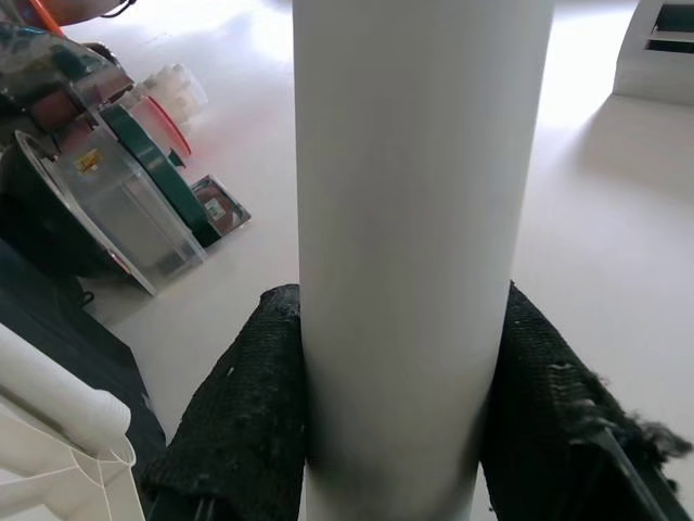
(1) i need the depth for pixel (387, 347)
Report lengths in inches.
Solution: It's about 2.4 in away.
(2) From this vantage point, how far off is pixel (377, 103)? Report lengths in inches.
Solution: Maybe 2.2 in.
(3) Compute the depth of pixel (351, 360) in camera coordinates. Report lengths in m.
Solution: Its depth is about 0.064 m.
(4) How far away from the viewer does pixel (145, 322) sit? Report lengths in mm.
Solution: About 924 mm from the camera.
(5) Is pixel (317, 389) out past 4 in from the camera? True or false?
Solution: False
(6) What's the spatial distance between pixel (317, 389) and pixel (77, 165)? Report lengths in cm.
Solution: It's about 102.4 cm.
